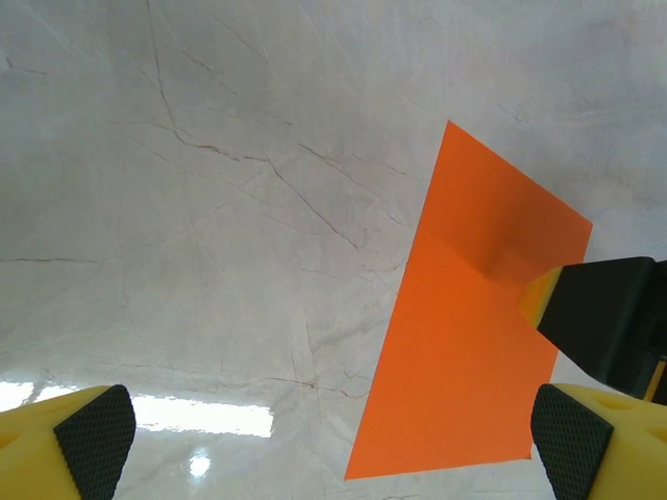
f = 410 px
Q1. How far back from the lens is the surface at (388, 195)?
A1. Depth: 199 millimeters.

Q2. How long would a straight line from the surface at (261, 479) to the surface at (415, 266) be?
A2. approx 126 millimeters

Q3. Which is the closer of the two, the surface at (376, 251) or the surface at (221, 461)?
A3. The surface at (221, 461) sits closer.

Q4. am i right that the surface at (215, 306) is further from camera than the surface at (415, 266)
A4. no

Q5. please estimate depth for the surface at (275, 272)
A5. Depth: 170 millimeters.

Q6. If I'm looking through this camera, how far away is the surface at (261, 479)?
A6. The camera is 181 millimeters from the surface at (261, 479).

